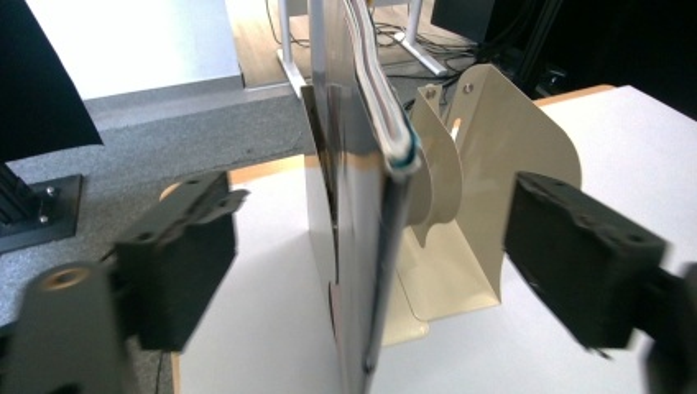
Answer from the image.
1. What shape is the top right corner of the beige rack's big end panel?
Rounded
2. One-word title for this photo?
Bookend
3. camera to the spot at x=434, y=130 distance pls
28.0 centimetres
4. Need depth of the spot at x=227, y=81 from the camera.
172.2 centimetres
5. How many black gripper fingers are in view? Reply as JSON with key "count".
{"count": 2}
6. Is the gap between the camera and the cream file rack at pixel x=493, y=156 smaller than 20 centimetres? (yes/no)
no
